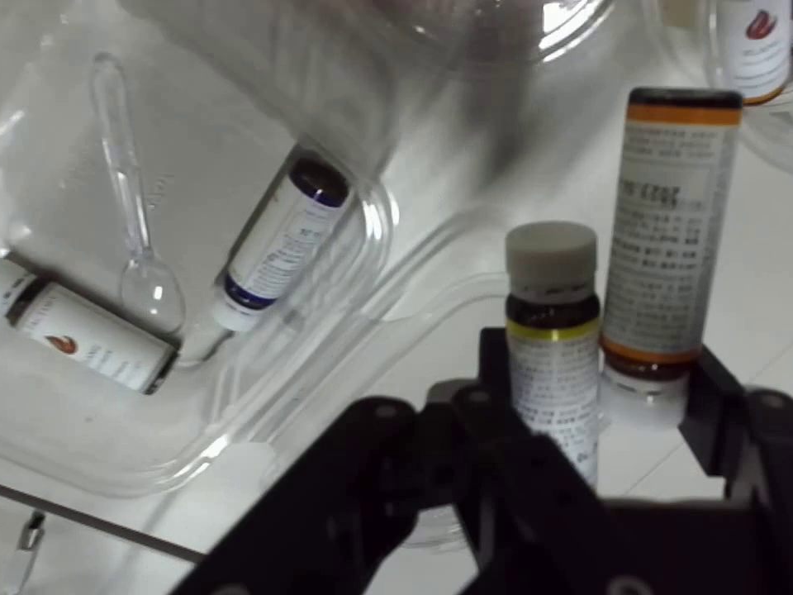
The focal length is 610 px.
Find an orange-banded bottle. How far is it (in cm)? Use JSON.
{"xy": [681, 121], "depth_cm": 12.6}
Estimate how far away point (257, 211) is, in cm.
25.5
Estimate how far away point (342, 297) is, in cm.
27.9
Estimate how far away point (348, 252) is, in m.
0.268
